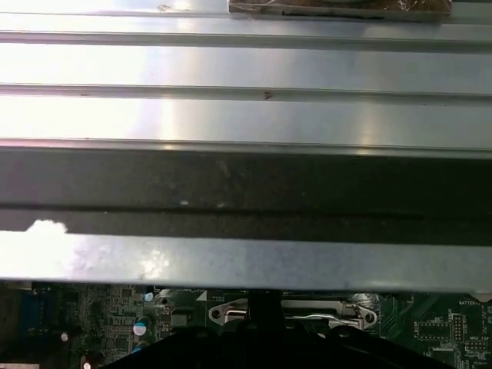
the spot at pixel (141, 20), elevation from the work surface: 0.0 cm
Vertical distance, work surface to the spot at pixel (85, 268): 17.6 cm
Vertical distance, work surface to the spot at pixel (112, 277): 17.6 cm
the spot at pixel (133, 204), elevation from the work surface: 17.5 cm
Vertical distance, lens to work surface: 21.9 cm
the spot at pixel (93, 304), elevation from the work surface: 2.9 cm
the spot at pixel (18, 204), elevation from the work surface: 17.5 cm
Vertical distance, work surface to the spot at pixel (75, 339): 3.0 cm
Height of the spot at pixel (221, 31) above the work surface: 0.0 cm
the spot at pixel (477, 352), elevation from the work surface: 3.2 cm
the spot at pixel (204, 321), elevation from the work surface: 3.0 cm
